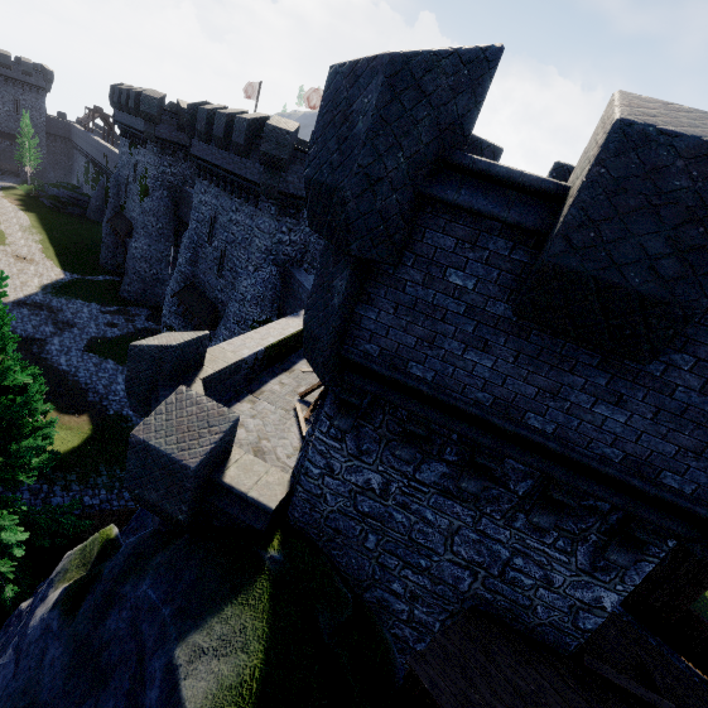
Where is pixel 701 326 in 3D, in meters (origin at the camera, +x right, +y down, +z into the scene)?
(3.34, -0.26, 4.08)

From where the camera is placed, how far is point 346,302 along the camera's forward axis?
16.5 feet

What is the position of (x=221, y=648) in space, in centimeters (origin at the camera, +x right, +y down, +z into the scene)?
(-194, 429, 562)

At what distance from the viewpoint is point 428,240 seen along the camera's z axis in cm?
464

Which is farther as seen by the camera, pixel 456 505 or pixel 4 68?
pixel 4 68

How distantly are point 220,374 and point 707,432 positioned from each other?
31.5ft

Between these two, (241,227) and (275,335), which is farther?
(241,227)

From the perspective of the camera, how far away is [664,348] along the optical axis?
392 centimetres

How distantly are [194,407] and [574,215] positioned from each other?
642 centimetres

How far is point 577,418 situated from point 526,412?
52 centimetres

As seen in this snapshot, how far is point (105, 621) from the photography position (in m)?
7.00

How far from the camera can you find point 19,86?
62170mm

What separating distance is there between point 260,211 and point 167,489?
18056 millimetres

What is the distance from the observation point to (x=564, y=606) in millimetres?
5851

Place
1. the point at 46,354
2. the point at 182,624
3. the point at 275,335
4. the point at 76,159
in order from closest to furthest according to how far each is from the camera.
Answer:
the point at 182,624 < the point at 275,335 < the point at 46,354 < the point at 76,159

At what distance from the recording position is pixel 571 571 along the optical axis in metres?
5.68

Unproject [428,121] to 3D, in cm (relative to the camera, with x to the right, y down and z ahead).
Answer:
(73, -229, 415)

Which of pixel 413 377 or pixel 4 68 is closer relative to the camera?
pixel 413 377

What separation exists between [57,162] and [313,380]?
84809mm

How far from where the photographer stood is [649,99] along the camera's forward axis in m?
4.21

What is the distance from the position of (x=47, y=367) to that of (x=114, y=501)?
12503 millimetres

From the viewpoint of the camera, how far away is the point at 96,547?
899cm

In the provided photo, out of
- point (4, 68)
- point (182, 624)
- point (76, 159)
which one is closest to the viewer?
point (182, 624)
